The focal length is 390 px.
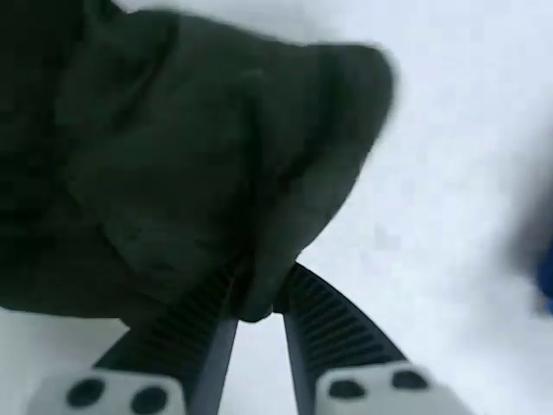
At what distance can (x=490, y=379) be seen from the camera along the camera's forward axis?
20.6 centimetres

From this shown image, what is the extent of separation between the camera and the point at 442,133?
17.7cm

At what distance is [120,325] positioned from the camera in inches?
8.22

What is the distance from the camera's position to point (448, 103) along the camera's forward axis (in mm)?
174

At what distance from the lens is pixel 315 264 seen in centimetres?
19.5

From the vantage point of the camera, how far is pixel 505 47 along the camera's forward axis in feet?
0.551

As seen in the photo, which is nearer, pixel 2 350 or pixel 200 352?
pixel 200 352

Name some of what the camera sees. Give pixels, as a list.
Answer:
- black shirt [174, 147]

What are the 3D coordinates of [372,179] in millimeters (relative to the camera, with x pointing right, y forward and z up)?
(41, 184, 13)

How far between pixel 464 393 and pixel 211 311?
0.172 metres

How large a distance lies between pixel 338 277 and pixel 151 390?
5.29 inches

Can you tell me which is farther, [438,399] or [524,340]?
[524,340]

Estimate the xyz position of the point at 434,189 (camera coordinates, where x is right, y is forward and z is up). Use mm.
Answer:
(70, 183, 8)

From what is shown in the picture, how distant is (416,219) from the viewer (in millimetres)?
187

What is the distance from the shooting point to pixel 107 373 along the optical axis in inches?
2.99

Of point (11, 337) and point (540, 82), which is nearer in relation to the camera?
point (540, 82)

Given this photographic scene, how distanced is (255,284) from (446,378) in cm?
14.0

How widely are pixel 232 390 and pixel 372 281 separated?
99 mm
